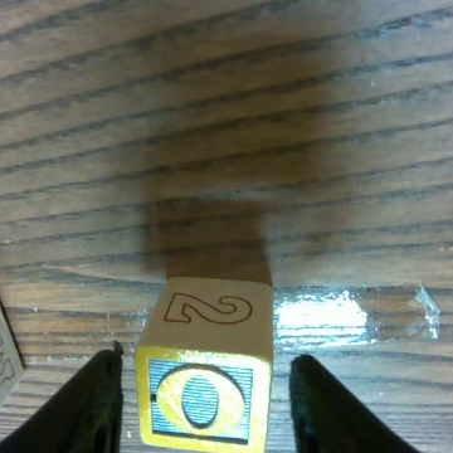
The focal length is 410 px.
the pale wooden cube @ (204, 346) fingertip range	1 cm
